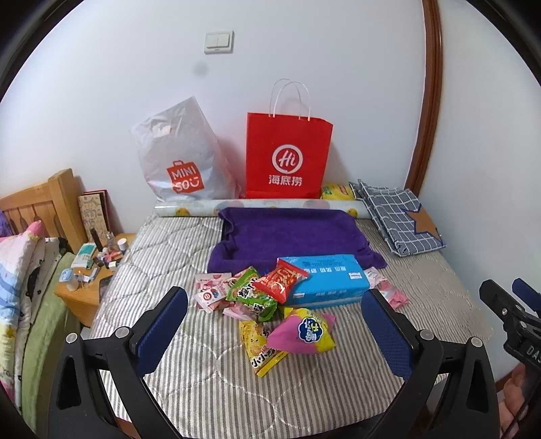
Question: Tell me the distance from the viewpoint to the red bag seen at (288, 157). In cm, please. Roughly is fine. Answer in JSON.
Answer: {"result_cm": 55}

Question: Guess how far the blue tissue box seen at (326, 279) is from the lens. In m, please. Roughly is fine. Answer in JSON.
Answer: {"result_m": 0.33}

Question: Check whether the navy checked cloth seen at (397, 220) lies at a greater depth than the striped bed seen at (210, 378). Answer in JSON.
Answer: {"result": true}

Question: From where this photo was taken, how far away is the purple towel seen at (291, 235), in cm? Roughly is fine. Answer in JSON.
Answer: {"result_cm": 52}

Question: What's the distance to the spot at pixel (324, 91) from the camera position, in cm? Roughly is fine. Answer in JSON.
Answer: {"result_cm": 55}

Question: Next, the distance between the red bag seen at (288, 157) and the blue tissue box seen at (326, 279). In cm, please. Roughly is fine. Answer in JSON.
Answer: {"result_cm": 36}

